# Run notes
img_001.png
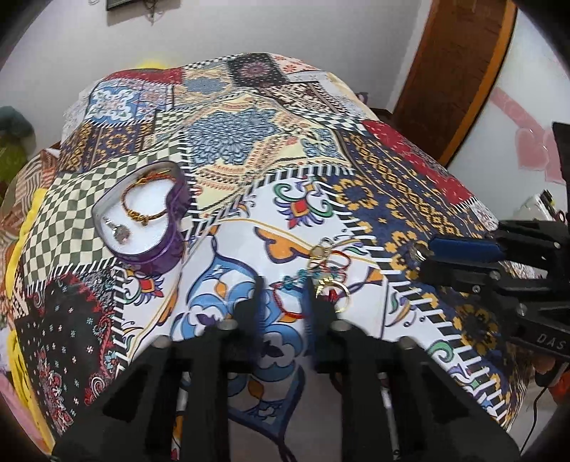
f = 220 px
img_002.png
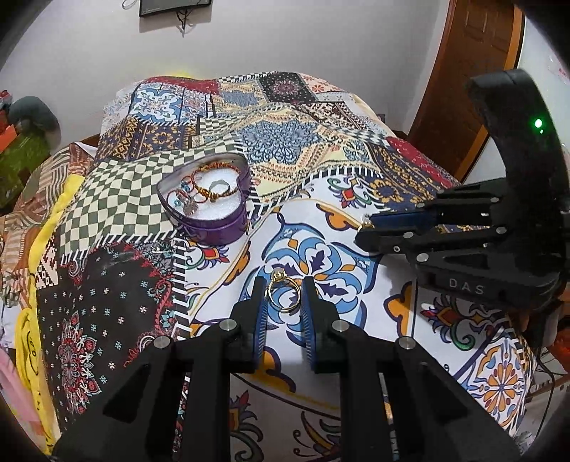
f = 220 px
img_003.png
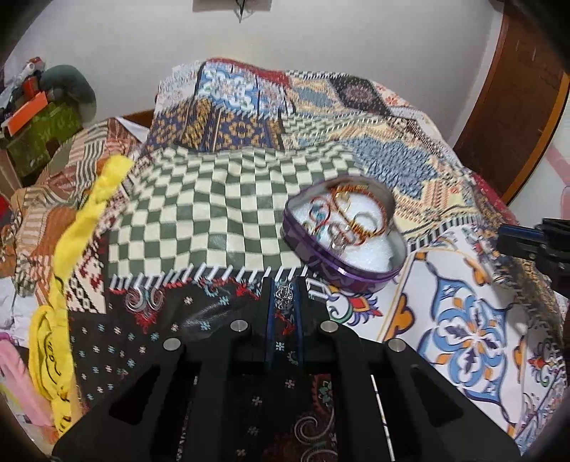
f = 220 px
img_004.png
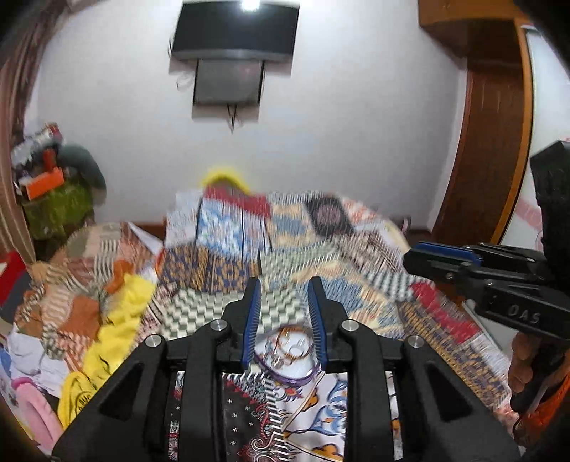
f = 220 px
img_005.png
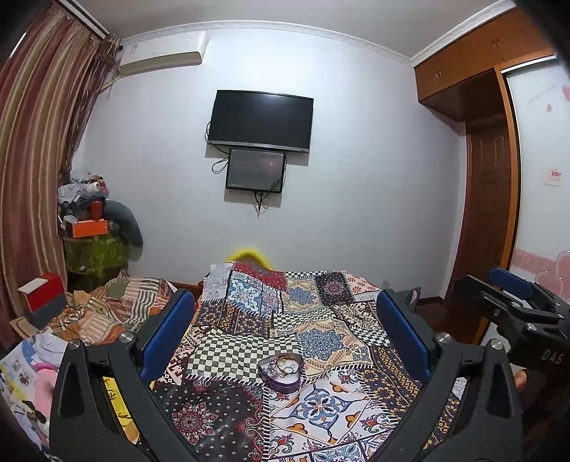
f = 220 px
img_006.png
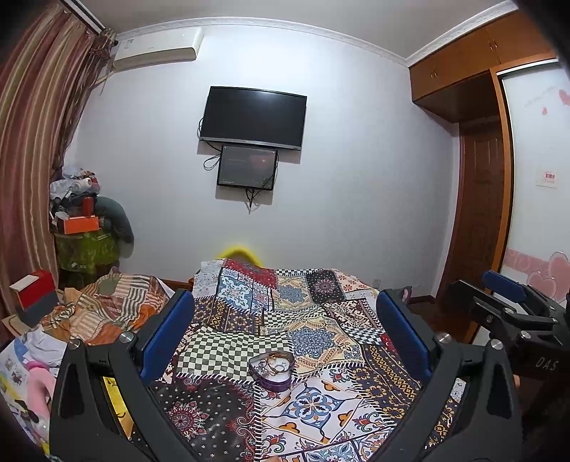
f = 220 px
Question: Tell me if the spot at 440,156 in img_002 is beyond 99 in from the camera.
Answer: no

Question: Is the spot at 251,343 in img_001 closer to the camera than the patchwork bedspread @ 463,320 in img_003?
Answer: yes

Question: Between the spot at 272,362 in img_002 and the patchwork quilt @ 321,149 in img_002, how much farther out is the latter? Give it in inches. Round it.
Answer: 7 in

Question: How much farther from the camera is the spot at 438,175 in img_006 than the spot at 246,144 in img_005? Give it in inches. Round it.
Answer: 13 in

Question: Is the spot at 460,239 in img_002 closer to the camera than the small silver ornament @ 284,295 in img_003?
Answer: yes

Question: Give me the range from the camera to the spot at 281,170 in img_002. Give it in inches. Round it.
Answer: 10 in

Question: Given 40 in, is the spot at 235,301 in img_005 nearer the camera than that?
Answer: yes

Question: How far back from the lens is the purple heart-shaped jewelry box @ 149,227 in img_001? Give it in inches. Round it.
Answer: 6 in

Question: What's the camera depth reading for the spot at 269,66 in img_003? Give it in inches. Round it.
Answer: 40 in

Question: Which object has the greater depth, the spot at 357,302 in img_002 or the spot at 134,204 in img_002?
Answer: the spot at 134,204 in img_002

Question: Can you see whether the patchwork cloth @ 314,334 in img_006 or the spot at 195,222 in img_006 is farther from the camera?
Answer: the spot at 195,222 in img_006

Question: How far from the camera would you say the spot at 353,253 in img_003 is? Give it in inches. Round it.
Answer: 6 in

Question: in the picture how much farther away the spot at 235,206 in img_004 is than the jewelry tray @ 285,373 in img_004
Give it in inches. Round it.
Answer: 17 in

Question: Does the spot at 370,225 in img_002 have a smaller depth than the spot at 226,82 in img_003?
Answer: yes

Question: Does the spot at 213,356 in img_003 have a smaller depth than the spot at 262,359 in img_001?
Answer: yes

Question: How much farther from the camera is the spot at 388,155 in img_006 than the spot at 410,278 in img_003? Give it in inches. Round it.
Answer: 59 in

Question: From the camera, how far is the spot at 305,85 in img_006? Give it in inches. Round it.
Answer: 57 in

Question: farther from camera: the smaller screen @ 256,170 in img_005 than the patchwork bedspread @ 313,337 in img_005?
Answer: yes

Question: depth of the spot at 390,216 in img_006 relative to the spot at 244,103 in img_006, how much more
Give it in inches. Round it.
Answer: 15 in

